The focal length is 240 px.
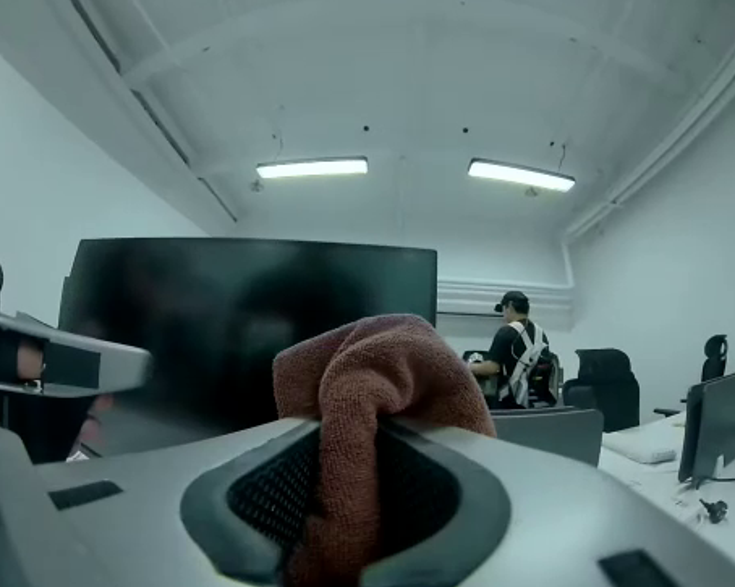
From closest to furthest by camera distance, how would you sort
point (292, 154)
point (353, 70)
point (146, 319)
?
point (146, 319) → point (353, 70) → point (292, 154)

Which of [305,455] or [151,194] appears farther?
[151,194]

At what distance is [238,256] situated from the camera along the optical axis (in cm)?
28.5

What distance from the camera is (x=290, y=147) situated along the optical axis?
2629 mm

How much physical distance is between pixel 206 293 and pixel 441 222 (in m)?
3.521

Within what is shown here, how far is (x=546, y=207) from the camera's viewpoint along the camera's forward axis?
117.66 inches

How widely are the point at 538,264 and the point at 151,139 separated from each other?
5211 millimetres

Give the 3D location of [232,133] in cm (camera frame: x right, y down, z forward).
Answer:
(-161.1, -194.7, 238.9)

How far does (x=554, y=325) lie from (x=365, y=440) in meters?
4.098

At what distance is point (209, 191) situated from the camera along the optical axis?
3.141 metres

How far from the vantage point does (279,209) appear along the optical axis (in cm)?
371.1

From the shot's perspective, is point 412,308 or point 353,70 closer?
point 412,308

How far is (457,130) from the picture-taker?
7.494ft

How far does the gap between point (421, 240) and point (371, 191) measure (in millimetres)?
969

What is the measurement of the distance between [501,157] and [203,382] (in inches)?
130.58

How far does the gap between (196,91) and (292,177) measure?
5.189 feet

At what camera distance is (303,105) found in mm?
2121

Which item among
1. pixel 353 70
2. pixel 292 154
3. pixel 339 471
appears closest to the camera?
pixel 339 471

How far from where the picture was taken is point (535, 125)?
2.021 meters

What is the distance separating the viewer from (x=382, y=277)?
280 millimetres

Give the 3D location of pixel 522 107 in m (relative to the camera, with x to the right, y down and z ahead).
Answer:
(1.572, -1.852, 1.879)

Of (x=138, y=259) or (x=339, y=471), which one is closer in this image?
(x=339, y=471)

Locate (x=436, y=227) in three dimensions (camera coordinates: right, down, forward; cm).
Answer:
(98.9, -94.8, 338.3)
